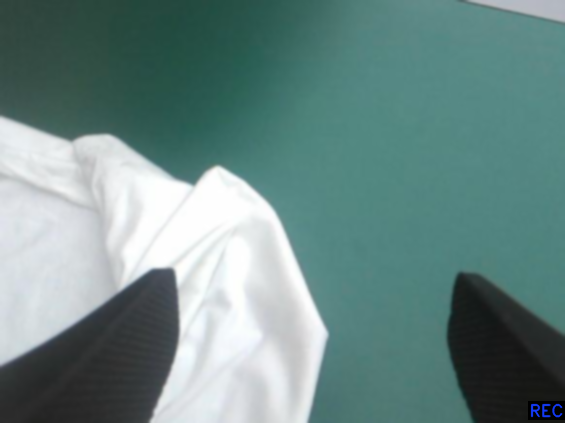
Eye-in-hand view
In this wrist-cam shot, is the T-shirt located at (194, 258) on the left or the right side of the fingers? left
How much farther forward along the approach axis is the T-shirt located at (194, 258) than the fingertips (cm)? about 22.6 cm
